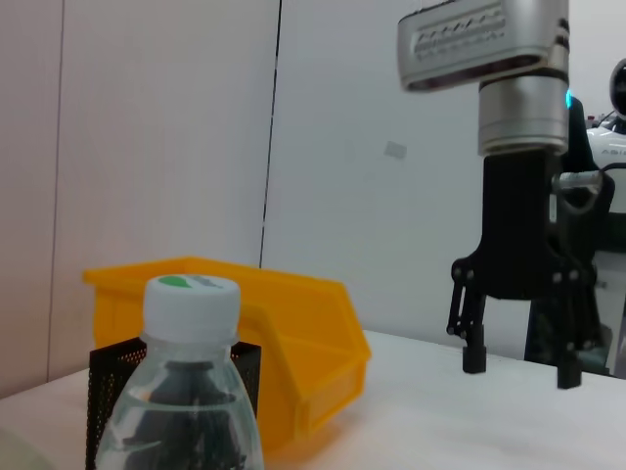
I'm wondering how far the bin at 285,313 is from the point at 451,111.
411 millimetres
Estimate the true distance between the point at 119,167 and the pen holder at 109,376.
354 millimetres
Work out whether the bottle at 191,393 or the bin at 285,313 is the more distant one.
the bin
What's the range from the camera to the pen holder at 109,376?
321 millimetres
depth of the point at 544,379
703 millimetres
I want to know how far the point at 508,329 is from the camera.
805 millimetres
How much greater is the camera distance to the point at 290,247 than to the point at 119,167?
276 millimetres
